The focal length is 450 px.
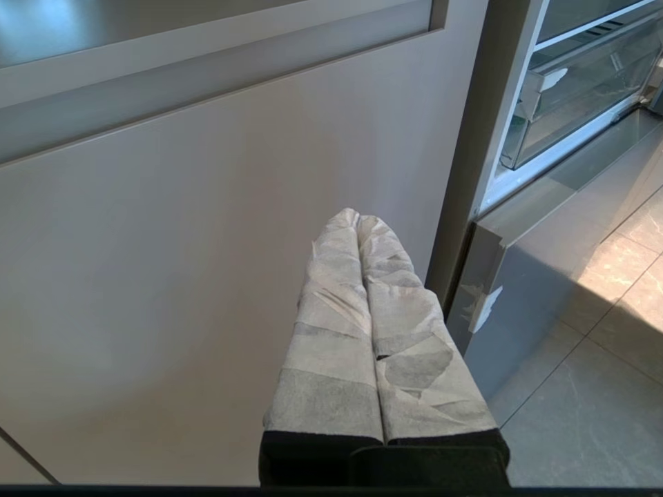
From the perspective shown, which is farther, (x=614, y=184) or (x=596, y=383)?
(x=596, y=383)

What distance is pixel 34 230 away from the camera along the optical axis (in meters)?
0.269

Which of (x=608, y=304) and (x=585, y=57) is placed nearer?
(x=585, y=57)

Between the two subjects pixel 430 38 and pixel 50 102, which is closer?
pixel 50 102

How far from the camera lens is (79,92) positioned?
25.4cm

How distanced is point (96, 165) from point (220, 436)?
408 mm

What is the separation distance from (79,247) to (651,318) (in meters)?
1.826

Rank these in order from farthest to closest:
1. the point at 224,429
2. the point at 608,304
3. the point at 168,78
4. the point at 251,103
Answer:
the point at 608,304 → the point at 224,429 → the point at 251,103 → the point at 168,78

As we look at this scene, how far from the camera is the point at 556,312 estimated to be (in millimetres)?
1253

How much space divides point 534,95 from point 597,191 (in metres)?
0.352

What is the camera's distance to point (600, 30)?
66.9 cm

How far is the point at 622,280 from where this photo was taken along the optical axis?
169.6 centimetres

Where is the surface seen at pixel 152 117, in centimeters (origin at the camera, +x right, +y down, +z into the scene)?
(-11.3, -8.3, 28.5)

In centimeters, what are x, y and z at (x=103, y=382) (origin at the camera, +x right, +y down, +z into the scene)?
(-19.3, 11.3, 37.6)

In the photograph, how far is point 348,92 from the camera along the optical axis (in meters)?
0.391

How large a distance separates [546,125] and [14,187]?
2.109ft

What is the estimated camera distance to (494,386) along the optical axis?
123.5cm

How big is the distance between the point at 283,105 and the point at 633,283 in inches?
70.00

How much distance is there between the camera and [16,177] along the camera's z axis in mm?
248

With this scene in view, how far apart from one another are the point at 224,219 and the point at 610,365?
59.34 inches

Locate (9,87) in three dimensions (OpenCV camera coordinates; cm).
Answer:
(-16.3, -8.2, 22.5)

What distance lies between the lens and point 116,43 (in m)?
0.246

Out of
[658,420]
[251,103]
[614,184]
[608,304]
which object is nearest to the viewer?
[251,103]
